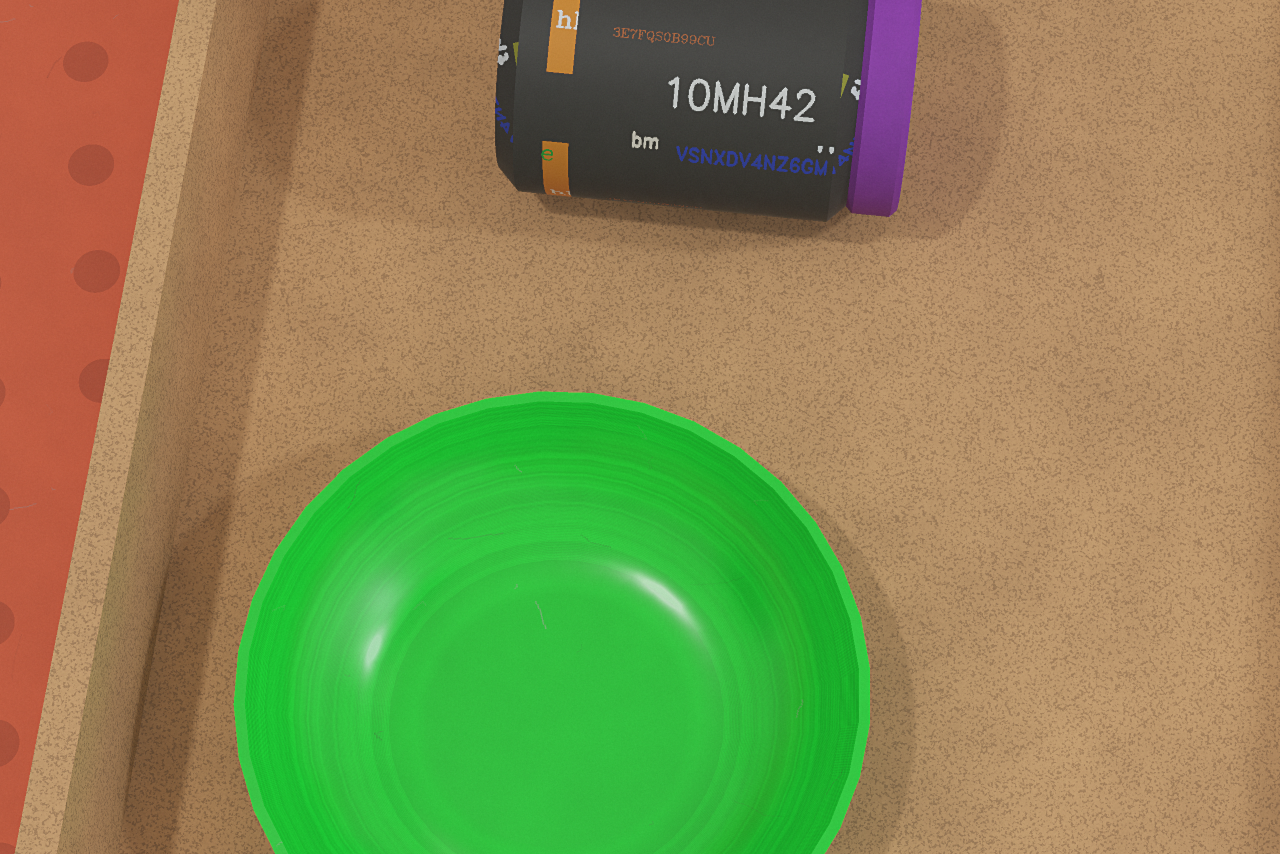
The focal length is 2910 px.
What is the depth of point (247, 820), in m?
0.814
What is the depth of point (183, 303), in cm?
82.3
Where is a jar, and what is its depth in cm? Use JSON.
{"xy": [709, 102], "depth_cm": 81.3}
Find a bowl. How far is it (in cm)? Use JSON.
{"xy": [553, 646], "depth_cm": 82.7}
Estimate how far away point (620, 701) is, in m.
0.821
